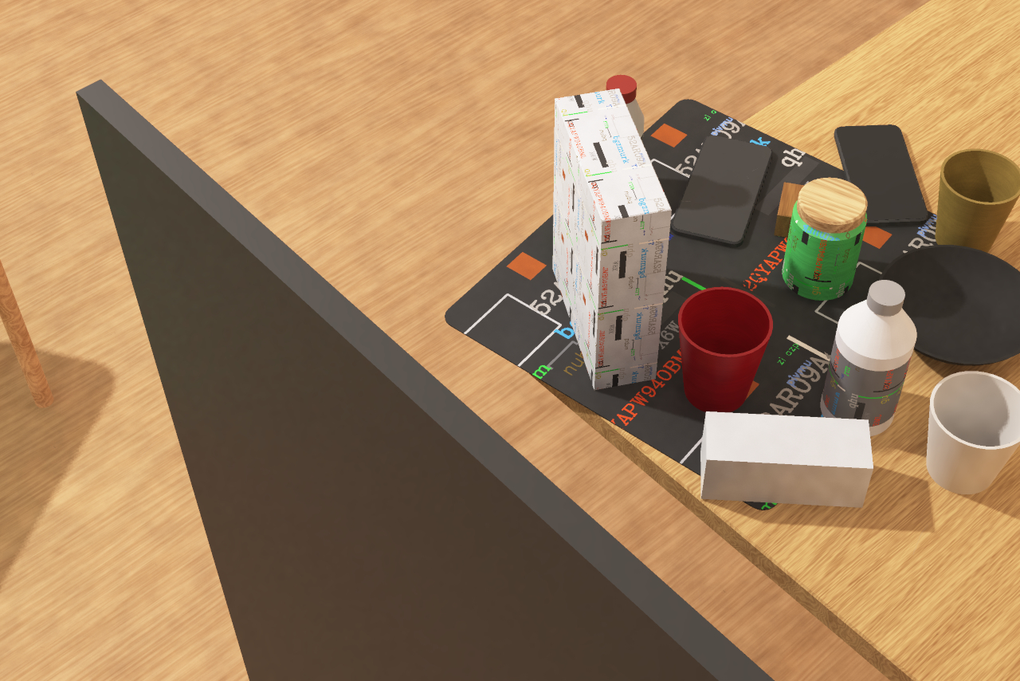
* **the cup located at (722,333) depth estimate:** 1.38 metres
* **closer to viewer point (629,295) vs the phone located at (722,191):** Point (629,295)
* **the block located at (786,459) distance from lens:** 1.27 metres
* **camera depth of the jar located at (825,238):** 1.40 metres
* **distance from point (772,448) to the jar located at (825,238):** 0.23 metres
